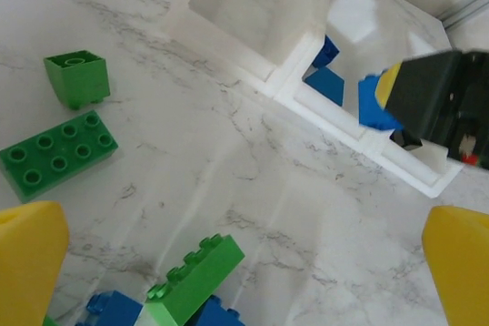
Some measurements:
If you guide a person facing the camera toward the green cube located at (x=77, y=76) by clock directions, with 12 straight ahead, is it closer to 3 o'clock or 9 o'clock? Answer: 3 o'clock
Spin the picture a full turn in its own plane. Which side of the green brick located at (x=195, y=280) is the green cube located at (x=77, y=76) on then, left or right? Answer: left
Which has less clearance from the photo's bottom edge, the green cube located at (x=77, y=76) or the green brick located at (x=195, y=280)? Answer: the green brick
